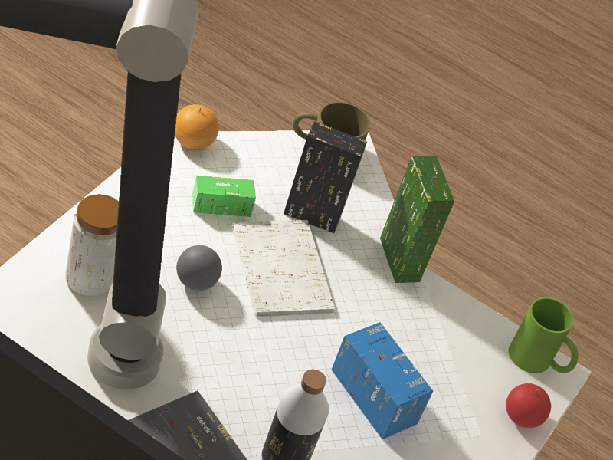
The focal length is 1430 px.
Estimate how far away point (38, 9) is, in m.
1.58
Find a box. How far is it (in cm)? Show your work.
Pixel: (324, 176)
Endpoints: (297, 168), (351, 186)
Size in pixels = sqrt((351 - 297)^2 + (186 - 168)^2) = 57 px
Real size ≈ 8.6 cm
Distance = focal length * real size / size in pixels = 1430 * 8.6 / 57 = 215.8 cm
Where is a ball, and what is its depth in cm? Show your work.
Pixel: (199, 267)
Endpoints: (176, 267), (221, 267)
Size in pixels = 221 - 176 = 45 px
Real size ≈ 6.5 cm
Distance = focal length * real size / size in pixels = 1430 * 6.5 / 45 = 206.6 cm
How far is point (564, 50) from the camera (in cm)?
424.6
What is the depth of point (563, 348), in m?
3.44
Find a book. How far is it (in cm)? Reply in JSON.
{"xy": [282, 267], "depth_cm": 215.2}
